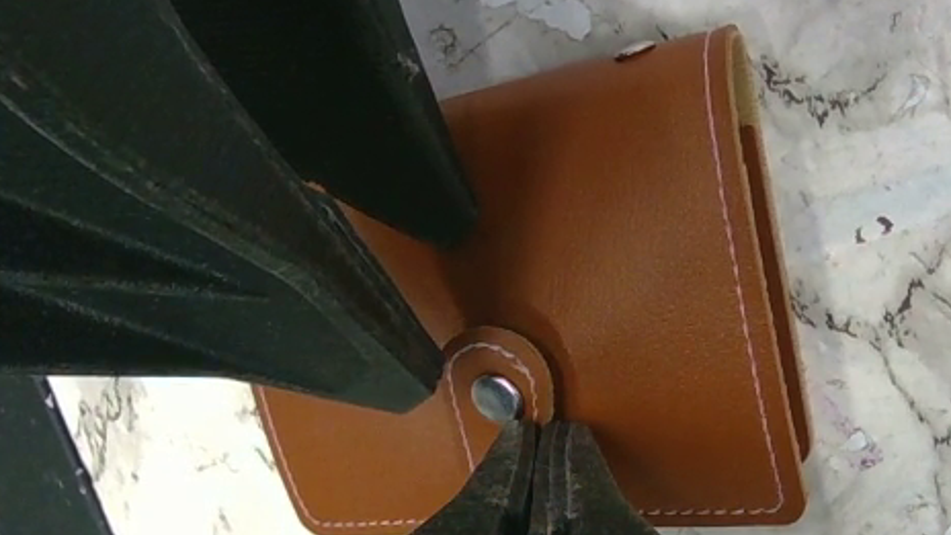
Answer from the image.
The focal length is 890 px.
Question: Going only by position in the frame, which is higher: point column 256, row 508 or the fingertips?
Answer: the fingertips

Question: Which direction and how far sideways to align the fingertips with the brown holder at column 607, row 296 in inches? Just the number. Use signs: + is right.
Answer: +0.4

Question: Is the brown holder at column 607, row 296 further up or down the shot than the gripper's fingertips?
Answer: up

